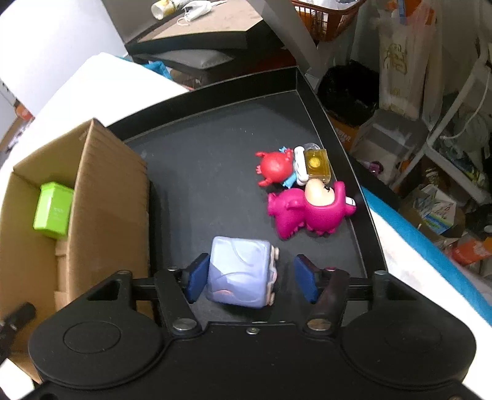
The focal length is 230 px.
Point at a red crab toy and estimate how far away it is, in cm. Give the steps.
Location: (275, 166)
Endpoints: (256, 169), (292, 165)
Size in pixels = √((292 − 256)² + (169 − 165)²) = 36 px
Physical size ≈ 3.1 cm
Depth = focal length × physical size ÷ size in pixels = 230 × 3.1 ÷ 36 = 19.8 cm
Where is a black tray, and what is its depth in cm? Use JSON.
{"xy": [197, 141], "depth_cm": 23.3}
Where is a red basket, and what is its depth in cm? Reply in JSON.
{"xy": [325, 24], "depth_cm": 29.4}
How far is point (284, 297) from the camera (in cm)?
17.3
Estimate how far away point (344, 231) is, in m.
0.185
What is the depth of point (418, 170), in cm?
57.1
